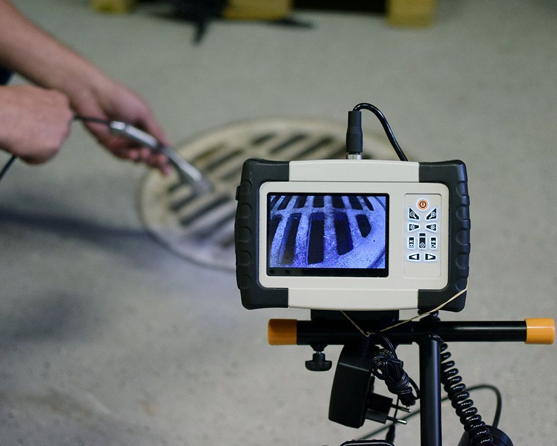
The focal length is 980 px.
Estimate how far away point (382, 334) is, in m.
0.861
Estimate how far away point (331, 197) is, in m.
0.830
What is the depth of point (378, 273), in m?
0.835
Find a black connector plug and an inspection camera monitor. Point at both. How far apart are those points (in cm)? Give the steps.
Black connector plug: at (354, 135), depth ≈ 86.2 cm
Inspection camera monitor: at (352, 234), depth ≈ 83.8 cm
Gap in the image plane ≈ 8.7 cm
Depth gap = 86.2 - 83.8 = 2.4 cm
Distance = sqrt(gap in the image plane^2 + depth gap^2) = sqrt(8.7^2 + 2.4^2) = 9.0 cm
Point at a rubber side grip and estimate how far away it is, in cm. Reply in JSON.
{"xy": [455, 233], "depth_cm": 82.2}
